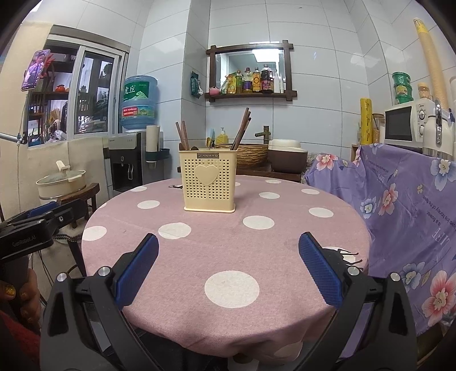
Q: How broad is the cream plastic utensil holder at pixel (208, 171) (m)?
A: 0.131
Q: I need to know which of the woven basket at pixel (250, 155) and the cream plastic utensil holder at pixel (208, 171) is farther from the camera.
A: woven basket
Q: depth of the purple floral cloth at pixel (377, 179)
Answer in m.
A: 0.726
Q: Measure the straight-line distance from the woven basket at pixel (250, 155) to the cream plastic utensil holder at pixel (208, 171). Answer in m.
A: 0.679
